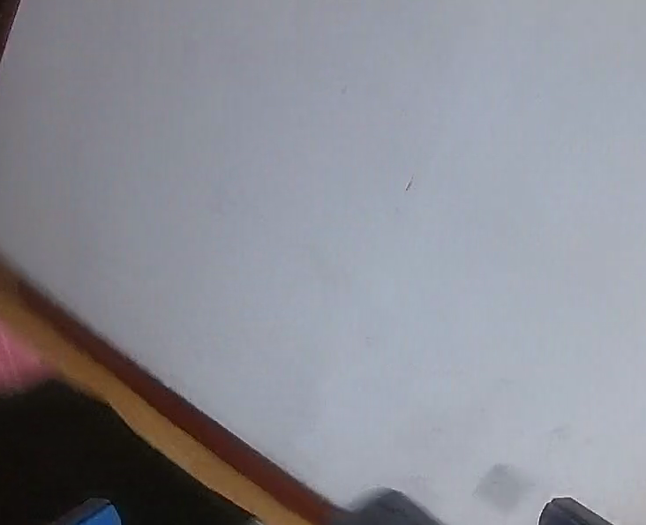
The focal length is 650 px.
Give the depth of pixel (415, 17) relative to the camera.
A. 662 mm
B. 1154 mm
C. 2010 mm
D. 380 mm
B
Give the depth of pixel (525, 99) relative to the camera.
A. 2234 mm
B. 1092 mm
B
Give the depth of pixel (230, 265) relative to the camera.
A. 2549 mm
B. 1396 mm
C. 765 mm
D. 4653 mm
B
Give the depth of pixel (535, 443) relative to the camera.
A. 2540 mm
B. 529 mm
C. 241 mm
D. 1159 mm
D
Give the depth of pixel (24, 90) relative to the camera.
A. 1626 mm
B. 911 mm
A
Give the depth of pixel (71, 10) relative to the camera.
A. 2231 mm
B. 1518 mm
B
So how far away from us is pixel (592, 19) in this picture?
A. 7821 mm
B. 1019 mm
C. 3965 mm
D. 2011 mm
B
